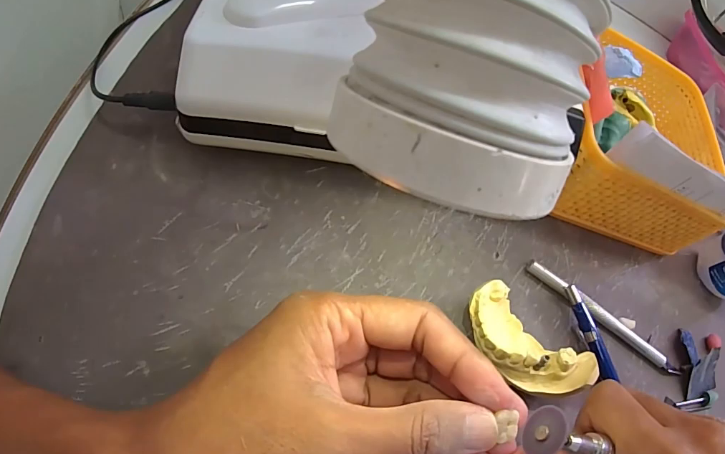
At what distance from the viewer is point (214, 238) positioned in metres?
0.203

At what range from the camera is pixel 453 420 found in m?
0.129

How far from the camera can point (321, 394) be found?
0.128 m

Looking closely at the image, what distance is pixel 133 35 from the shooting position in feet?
0.798

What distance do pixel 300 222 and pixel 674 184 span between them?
0.196m

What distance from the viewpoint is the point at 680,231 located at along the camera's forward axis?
0.223m

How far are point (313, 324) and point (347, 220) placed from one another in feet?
0.279

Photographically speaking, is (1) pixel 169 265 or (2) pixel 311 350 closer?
(2) pixel 311 350

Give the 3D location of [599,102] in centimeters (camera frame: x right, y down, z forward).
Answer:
(11.9, -6.6, 19.4)

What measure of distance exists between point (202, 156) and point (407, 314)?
138 millimetres

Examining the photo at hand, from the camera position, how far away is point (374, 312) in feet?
0.495

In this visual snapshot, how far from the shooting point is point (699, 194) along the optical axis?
0.618ft

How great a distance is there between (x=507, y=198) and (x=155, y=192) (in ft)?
0.624

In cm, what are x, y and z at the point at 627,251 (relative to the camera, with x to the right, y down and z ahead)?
(17.2, 1.3, 25.1)

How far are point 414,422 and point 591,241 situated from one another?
7.21 inches

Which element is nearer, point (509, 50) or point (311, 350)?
point (509, 50)

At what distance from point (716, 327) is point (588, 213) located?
158 mm

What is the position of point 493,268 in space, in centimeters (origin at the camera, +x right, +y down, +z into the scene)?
(6.9, 2.1, 22.5)

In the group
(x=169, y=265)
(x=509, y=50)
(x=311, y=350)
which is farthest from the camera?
(x=169, y=265)

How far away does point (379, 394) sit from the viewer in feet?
0.540

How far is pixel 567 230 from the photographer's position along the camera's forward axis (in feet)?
0.806

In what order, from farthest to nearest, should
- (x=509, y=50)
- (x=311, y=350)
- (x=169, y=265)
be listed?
(x=169, y=265) → (x=311, y=350) → (x=509, y=50)
